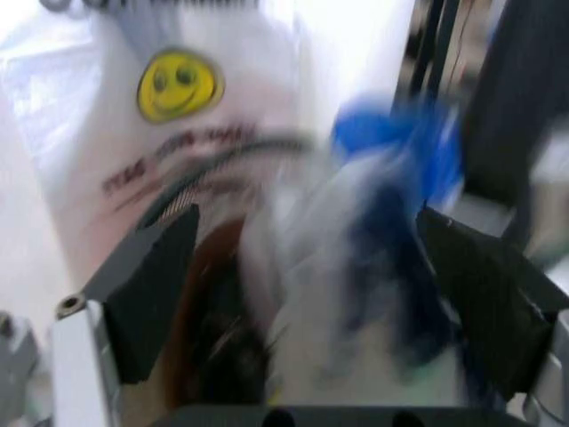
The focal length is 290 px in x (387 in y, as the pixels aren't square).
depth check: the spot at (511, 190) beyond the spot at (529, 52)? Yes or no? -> yes
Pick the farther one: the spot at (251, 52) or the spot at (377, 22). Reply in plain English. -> The spot at (377, 22) lies farther out.
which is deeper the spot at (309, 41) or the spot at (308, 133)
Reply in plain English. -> The spot at (308, 133) is the more distant one.
